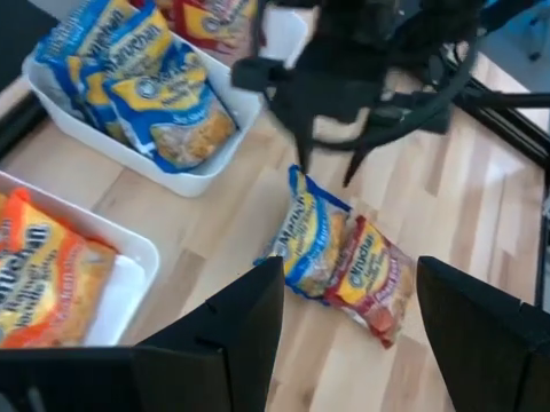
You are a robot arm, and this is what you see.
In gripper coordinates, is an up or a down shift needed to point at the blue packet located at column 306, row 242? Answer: It's down.
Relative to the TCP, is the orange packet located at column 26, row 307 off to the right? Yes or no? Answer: No
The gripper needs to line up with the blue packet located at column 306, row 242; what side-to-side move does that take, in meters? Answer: 0.023 m left, approximately.
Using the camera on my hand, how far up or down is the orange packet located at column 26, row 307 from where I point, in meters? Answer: It's 0.104 m down.
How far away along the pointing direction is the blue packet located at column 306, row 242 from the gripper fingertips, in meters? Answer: Approx. 0.290 m.
